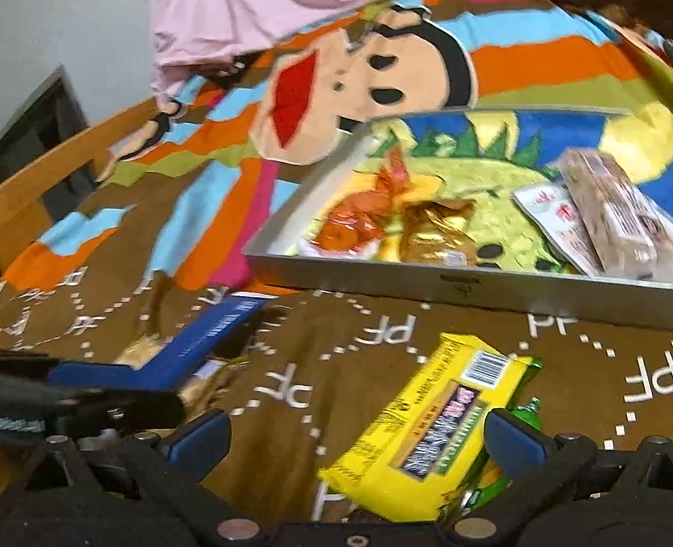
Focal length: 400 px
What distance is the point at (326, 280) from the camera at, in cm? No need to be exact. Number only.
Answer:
29
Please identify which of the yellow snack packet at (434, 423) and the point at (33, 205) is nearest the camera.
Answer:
yellow snack packet at (434, 423)
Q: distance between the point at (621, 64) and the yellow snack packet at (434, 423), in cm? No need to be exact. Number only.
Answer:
51
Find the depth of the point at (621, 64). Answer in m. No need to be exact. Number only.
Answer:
0.37
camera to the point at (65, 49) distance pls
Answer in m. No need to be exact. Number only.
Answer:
1.06
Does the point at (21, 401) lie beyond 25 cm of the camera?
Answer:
nope
